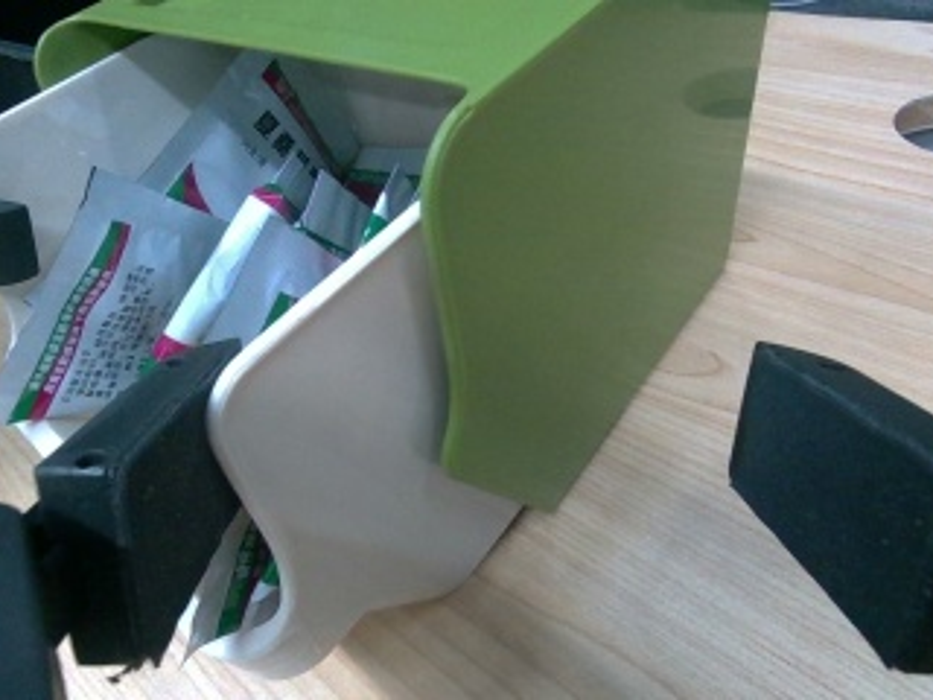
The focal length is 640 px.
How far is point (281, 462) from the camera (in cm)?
8.6
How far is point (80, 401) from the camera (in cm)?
16.7
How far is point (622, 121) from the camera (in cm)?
12.7
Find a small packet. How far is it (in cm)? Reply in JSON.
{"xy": [138, 243], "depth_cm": 16.2}
